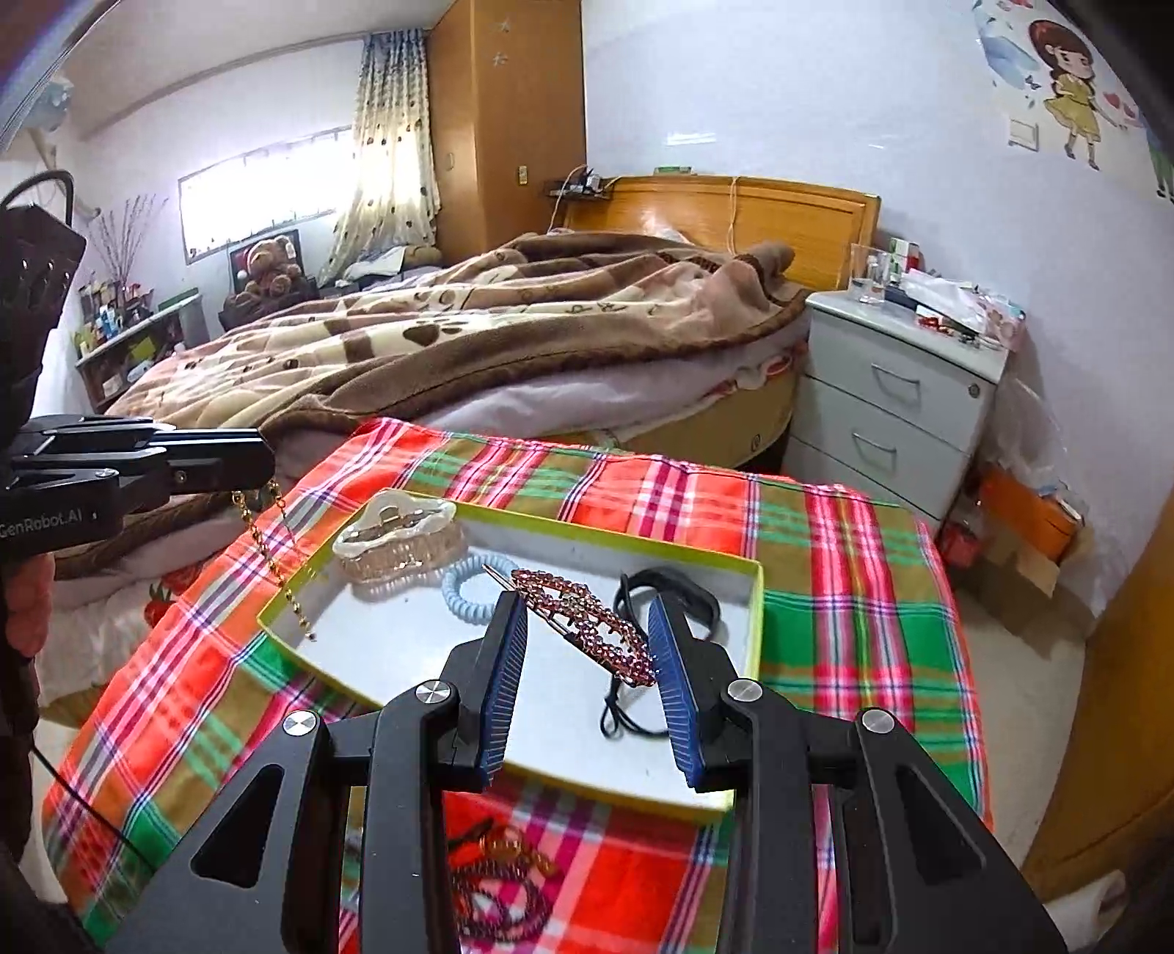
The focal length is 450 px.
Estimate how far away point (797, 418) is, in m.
0.86
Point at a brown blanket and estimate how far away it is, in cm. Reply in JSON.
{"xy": [536, 306], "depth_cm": 98.2}
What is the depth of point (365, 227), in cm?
197.2
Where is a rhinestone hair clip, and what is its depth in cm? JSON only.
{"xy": [569, 607], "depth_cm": 12.7}
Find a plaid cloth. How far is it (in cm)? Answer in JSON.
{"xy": [862, 617], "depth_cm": 24.6}
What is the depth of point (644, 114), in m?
1.37
